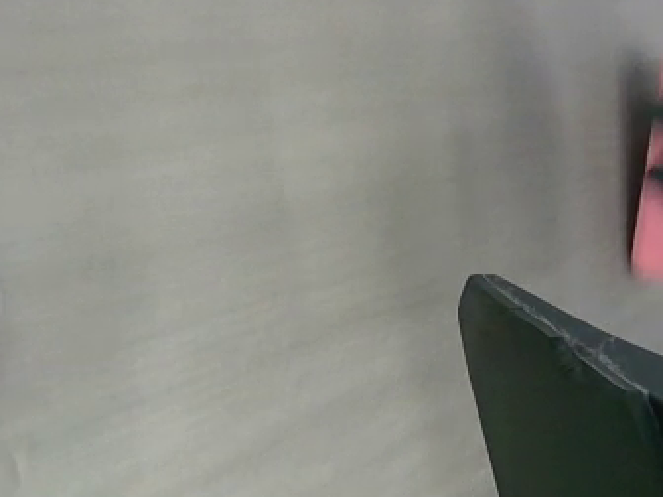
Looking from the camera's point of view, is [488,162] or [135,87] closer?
[135,87]

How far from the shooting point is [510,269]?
1.241ft

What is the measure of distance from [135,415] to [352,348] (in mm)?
96

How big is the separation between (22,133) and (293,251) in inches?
4.27

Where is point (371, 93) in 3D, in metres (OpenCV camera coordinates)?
(0.017, -0.065, 0.324)

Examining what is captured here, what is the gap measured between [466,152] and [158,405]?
190 mm

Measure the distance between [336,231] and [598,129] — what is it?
0.211m

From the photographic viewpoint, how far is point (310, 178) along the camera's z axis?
0.298 metres

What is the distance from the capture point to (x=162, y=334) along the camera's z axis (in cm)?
25.0

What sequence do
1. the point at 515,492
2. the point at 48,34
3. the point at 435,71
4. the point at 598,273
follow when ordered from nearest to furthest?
1. the point at 515,492
2. the point at 48,34
3. the point at 435,71
4. the point at 598,273

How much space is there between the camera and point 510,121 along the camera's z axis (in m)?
0.387

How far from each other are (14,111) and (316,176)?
0.120m

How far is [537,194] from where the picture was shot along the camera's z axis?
39.9 centimetres

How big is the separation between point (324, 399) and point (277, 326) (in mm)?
35

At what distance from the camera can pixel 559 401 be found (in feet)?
0.368

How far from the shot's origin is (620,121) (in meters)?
0.462

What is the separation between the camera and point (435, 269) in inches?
13.47

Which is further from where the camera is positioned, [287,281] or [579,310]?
[579,310]

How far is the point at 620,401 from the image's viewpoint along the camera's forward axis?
96mm

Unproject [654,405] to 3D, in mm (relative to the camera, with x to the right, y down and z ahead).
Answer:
(36, 17, 92)

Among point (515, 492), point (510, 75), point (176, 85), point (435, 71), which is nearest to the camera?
point (515, 492)

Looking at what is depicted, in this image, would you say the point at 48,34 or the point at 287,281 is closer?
the point at 48,34

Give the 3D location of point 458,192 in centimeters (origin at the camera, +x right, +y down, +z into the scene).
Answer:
(5.7, -2.6, 35.8)
